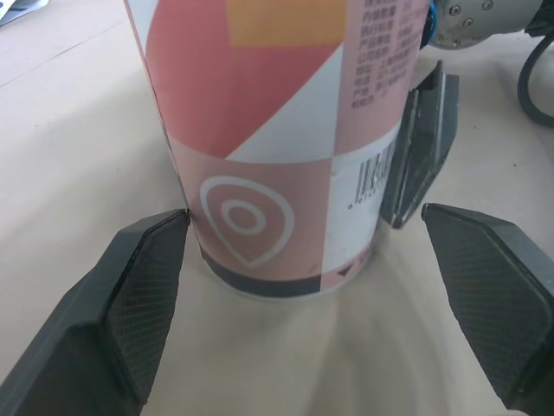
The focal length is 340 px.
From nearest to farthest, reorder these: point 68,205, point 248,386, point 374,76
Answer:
point 374,76, point 248,386, point 68,205

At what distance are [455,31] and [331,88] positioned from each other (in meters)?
0.18

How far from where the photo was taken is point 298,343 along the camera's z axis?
100mm

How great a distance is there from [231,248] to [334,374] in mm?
46

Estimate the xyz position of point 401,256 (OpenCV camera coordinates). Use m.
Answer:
(0.043, 0.017, 0.120)

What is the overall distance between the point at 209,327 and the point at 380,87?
8.1 centimetres

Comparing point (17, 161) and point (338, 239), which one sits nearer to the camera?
point (338, 239)

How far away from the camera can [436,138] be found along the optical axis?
0.10m

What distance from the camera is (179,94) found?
68mm

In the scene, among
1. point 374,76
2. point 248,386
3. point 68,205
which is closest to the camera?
point 374,76

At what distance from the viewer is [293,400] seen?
9.1 cm

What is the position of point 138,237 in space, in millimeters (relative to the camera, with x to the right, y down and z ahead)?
(-30, 6, 73)

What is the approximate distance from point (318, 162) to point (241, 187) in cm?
1.8

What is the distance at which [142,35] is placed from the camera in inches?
2.60

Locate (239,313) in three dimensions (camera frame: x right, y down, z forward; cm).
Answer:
(-1.2, 3.3, 10.6)

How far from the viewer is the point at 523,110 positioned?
0.19 meters

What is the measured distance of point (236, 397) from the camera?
91mm

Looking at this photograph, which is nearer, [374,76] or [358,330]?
[374,76]

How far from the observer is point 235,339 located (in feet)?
0.33

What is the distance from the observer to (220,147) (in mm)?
71

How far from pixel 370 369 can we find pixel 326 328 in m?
0.02

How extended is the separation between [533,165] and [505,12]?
0.279 ft

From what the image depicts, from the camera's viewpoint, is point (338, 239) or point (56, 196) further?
point (56, 196)
